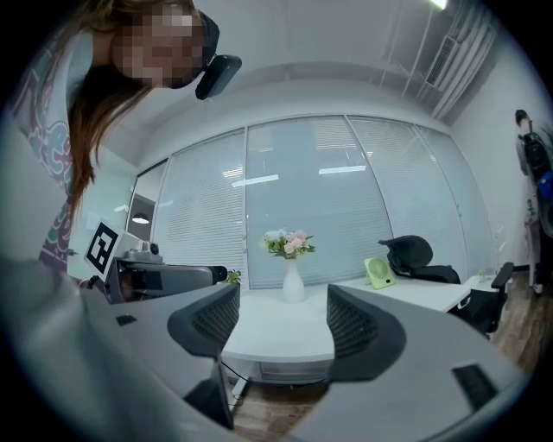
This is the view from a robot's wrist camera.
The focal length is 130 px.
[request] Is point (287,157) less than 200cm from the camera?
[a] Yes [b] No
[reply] [a]
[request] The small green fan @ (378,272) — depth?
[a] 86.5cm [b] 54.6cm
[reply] [b]
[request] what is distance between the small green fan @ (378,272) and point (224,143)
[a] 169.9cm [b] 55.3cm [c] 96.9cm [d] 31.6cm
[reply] [a]
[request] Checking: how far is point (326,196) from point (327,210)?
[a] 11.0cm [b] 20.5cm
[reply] [a]
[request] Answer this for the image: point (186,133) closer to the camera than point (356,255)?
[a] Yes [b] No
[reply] [b]
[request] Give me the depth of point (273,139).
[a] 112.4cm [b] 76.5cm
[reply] [a]
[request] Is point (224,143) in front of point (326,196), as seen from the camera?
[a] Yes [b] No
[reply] [b]
